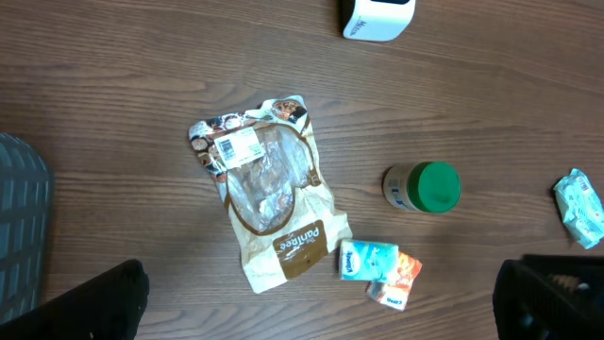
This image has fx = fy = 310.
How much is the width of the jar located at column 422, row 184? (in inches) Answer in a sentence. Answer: From the image, the width of the jar located at column 422, row 184 is estimated at 2.4 in.
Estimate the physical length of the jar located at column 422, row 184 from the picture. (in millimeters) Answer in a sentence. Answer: In the real world, the longest dimension of the jar located at column 422, row 184 is about 99 mm.
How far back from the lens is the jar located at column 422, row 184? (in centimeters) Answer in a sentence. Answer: From the viewpoint of this photo, the jar located at column 422, row 184 is 37.4 cm away.
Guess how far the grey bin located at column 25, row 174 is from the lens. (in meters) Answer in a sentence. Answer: The camera sees the grey bin located at column 25, row 174 at a depth of 0.254 m.
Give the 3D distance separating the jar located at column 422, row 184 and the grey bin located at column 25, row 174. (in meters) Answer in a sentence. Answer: distance from the jar located at column 422, row 184 to the grey bin located at column 25, row 174 is roughly 0.397 m
